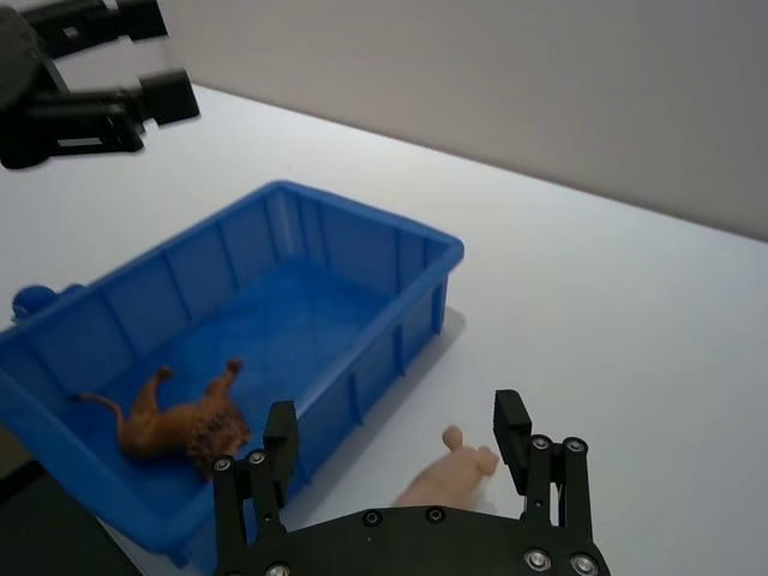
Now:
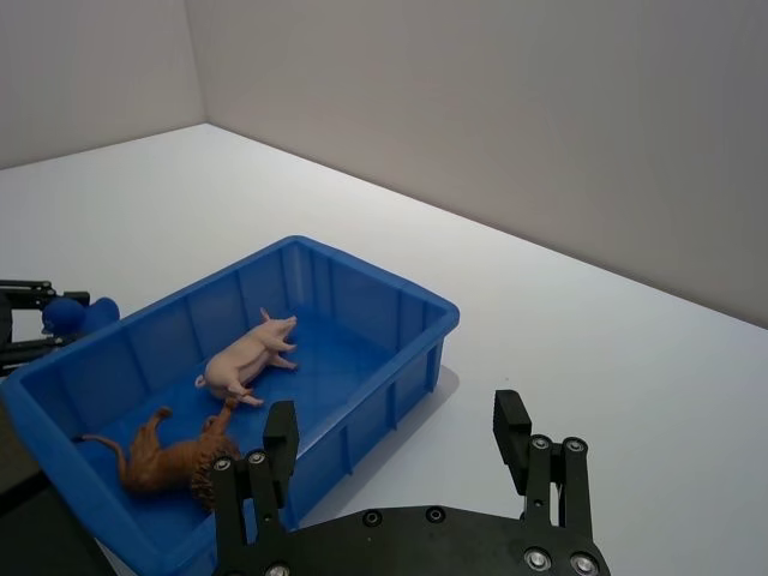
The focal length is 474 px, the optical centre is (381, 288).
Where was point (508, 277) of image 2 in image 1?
[508, 213]
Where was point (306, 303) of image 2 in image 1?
[297, 251]
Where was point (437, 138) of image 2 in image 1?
[423, 70]
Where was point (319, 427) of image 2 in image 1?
[322, 377]
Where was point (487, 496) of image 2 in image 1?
hidden
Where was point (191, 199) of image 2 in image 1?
[165, 156]
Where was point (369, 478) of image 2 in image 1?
[378, 428]
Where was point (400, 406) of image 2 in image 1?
[407, 350]
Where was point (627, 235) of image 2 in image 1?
[632, 160]
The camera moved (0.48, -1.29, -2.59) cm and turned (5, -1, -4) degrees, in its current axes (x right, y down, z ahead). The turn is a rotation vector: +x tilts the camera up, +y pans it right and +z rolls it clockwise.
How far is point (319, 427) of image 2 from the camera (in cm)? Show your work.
In image 1: (322, 377)
Lens distortion: small
Corrected for the turn = (322, 377) rotated by (-5, 1, 4) degrees = (322, 416)
Parallax in y = 416 - 427 = -11 px
Pixels from centre = 416 - 288 = 128 px
Depth = (focal length × move down - pixels from centre × move ahead) / parallax = (474 × (-1.29) - 128 × (-2.59)) / (-11) = (-611.46 - (-331.52)) / (-11) = -279.94 / (-11) = 25.4 cm
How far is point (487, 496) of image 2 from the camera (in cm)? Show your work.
In image 1: hidden, so can't triangulate
Depth ≈ 29.9 cm
